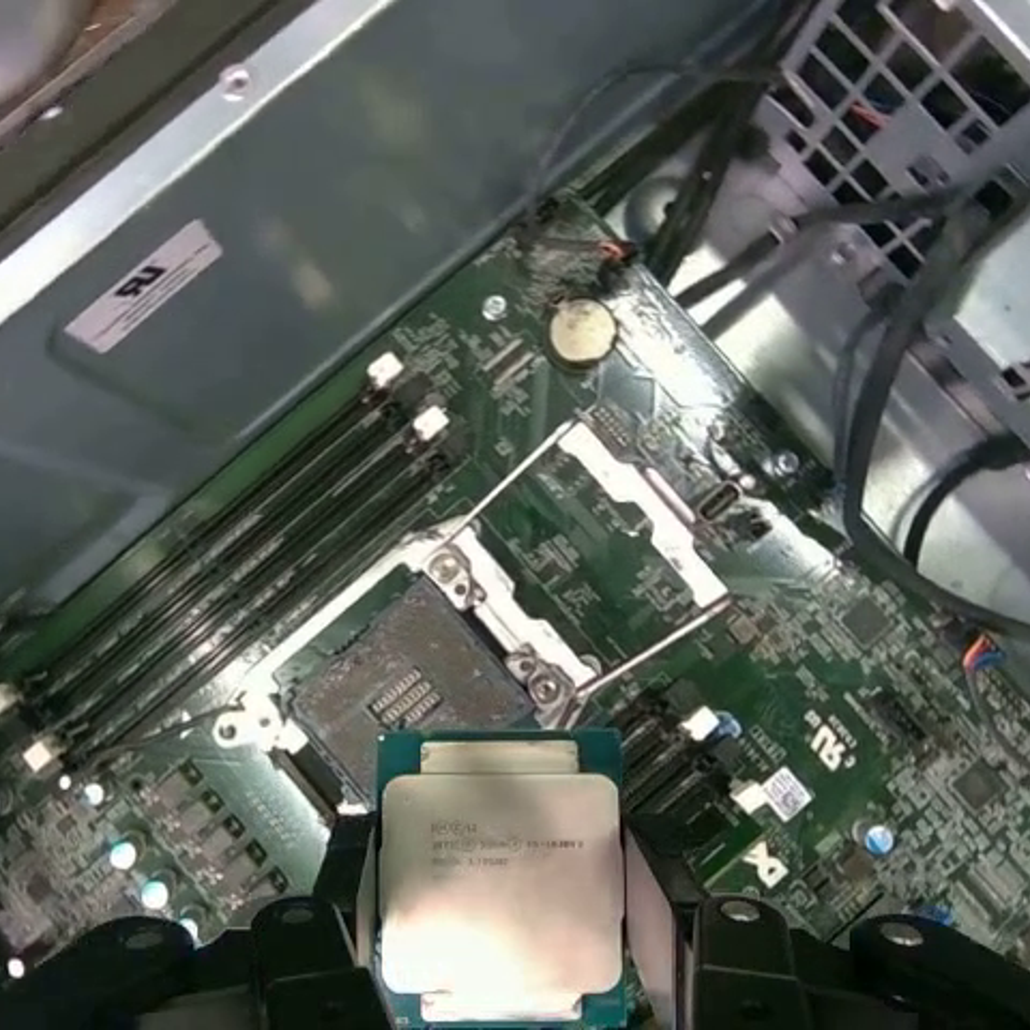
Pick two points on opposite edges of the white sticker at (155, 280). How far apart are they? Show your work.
Physical span ≈ 3.1 cm
Edges: (83, 342), (210, 234)
Apparent span = √((210 - 83)² + (342 - 234)²) = 167 px
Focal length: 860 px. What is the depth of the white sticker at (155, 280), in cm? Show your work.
Distance from the camera = focal length · physical span / apparent span = 860 · 3.1 / 167 = 16.0 cm
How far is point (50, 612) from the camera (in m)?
0.260
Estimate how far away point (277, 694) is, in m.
0.255
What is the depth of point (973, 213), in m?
0.196
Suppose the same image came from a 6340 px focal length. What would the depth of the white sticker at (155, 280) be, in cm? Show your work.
Distance from the camera = focal length · physical span / apparent span = 6340 · 3.1 / 167 = 117.7 cm
